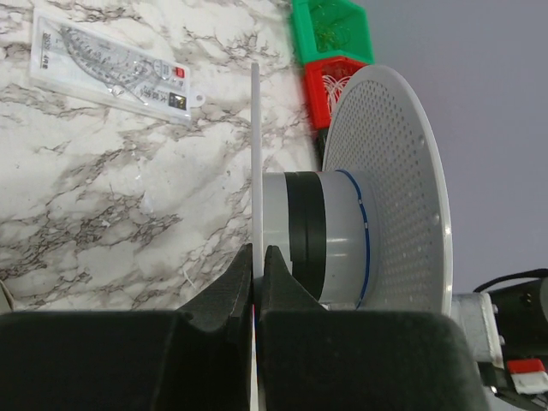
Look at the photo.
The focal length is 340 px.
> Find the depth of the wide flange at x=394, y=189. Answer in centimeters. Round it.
15 centimetres
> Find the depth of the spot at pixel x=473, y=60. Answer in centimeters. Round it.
68 centimetres
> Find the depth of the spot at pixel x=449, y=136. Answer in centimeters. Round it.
74 centimetres
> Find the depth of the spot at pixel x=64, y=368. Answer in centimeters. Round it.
3 centimetres
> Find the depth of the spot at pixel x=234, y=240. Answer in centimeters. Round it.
48 centimetres
